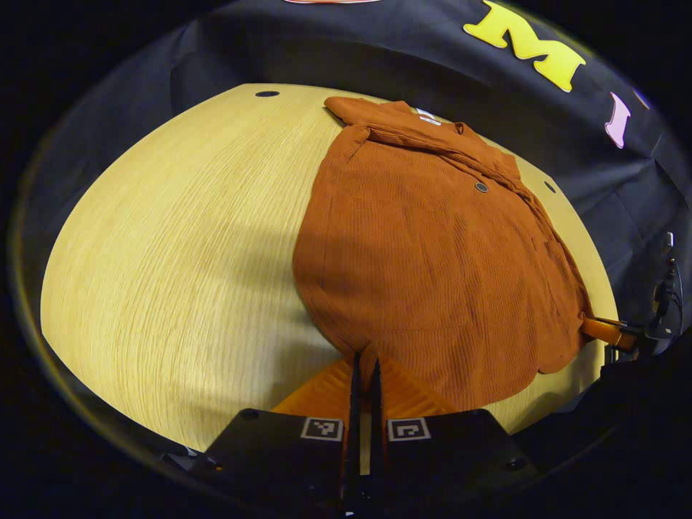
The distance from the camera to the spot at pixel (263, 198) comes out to 8 inches.
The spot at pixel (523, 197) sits 13 inches from the camera.
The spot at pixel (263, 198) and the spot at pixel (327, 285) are 5 inches apart.
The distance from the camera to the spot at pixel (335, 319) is 6 inches.
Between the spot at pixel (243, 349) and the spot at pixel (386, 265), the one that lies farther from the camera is the spot at pixel (386, 265).
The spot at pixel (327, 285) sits 7 inches from the camera.
